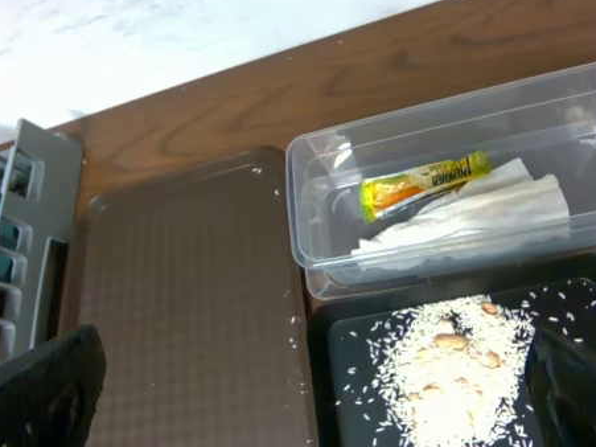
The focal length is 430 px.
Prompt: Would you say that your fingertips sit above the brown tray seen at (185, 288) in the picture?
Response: no

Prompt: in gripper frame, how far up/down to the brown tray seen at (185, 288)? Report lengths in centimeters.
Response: down: 21.6

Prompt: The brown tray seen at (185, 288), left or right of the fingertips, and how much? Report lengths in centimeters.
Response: left: 14.3

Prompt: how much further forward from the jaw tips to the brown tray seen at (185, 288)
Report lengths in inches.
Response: 13.1

